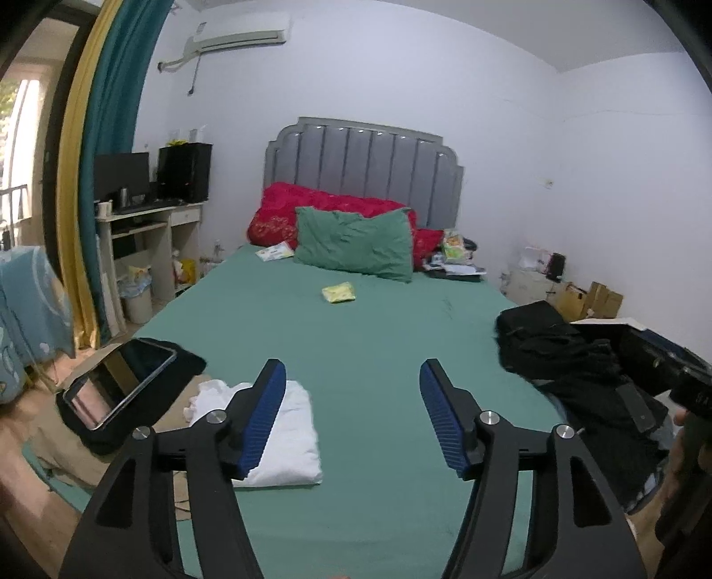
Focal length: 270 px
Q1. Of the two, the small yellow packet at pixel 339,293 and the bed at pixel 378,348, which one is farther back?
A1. the small yellow packet

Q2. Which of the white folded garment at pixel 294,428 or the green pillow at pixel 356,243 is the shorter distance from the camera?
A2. the white folded garment

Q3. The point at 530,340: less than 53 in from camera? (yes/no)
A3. yes

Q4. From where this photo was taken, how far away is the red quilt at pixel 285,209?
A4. 155.7 cm

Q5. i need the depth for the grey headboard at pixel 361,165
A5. 182.9 cm

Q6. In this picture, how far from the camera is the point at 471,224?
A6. 206.9 cm

